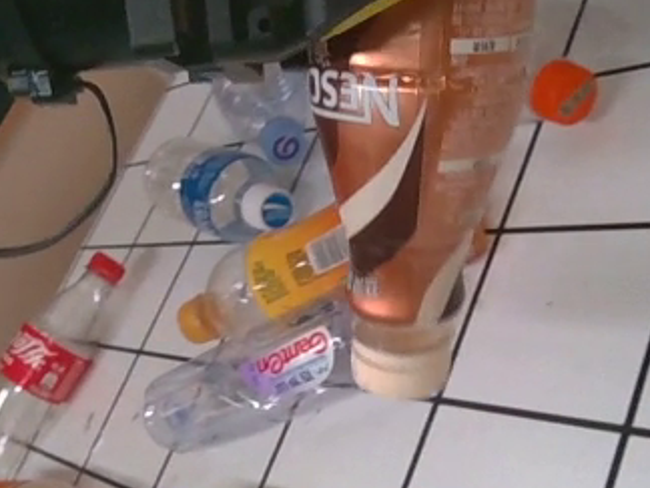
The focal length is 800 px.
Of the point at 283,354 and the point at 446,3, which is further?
the point at 283,354

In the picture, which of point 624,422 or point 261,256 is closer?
point 624,422

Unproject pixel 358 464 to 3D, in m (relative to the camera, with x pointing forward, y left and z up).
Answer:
(0.406, -0.017, -0.116)

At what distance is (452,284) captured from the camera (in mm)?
237

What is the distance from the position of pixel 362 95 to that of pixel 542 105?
9.20 inches

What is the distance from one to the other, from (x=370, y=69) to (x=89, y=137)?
75.7 centimetres

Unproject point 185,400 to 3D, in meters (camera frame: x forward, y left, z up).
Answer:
(0.460, 0.083, -0.093)

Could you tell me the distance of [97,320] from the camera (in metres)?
0.669

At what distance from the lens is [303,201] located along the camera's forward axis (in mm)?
573

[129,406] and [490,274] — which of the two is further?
[129,406]

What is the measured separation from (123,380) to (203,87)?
1.089ft

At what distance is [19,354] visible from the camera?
2.029 ft

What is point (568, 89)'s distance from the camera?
0.408m

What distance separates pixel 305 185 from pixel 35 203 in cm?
40.3

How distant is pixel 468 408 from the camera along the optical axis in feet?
1.249

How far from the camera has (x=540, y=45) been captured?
0.498 metres

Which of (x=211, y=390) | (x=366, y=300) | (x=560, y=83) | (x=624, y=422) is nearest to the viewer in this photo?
(x=366, y=300)

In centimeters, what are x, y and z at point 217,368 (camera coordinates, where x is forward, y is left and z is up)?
(45.1, 6.2, -7.2)

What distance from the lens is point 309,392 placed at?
420 mm

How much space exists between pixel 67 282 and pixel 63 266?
0.276ft

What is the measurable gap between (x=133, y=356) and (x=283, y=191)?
0.192 metres

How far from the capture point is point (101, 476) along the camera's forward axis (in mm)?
559

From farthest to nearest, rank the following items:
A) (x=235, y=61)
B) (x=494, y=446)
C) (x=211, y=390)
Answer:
(x=211, y=390) > (x=494, y=446) > (x=235, y=61)
